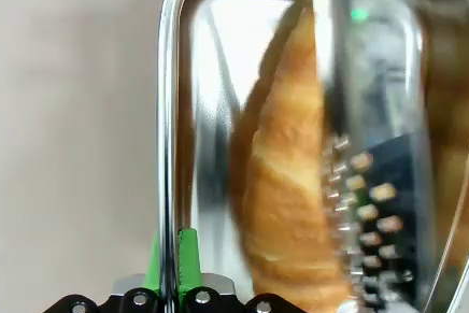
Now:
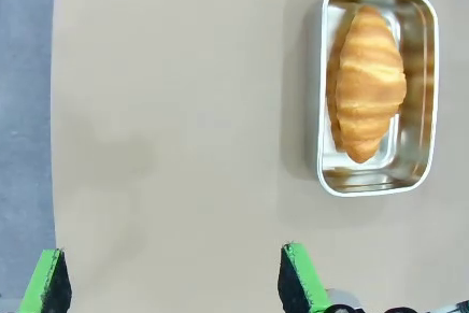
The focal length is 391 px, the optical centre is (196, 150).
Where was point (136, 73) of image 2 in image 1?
out of view
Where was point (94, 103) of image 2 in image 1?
out of view
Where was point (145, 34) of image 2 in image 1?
out of view
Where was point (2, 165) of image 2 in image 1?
out of view
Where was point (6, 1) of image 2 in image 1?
out of view
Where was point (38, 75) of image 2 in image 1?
out of view
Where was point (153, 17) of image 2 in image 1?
out of view
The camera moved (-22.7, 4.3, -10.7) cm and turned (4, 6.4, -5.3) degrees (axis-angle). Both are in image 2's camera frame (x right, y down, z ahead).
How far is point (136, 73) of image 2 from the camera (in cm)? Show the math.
In image 1: out of view, so can't triangulate
Estimated depth: about 33.7 cm
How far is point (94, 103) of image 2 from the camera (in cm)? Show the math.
In image 1: out of view, so can't triangulate
Estimated depth: about 33.7 cm
